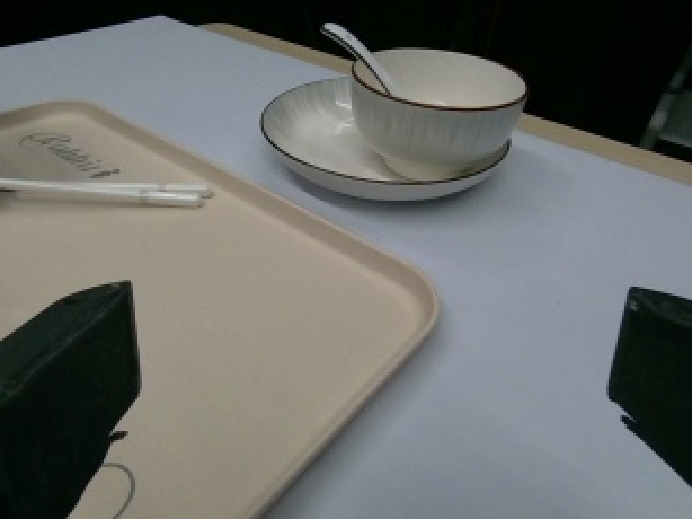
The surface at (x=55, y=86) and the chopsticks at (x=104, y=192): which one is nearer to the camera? chopsticks at (x=104, y=192)
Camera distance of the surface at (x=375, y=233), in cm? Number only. 30
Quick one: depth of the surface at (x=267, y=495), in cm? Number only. 17
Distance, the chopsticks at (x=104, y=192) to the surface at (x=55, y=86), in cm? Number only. 23
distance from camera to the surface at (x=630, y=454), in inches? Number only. 8
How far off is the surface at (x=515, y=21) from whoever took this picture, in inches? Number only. 55
